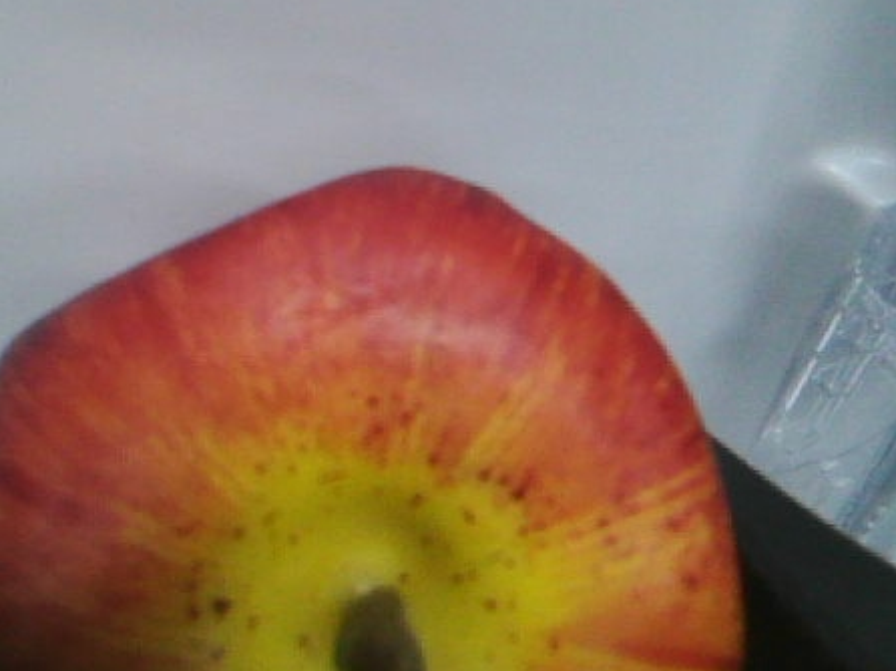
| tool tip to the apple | 4.4 cm |
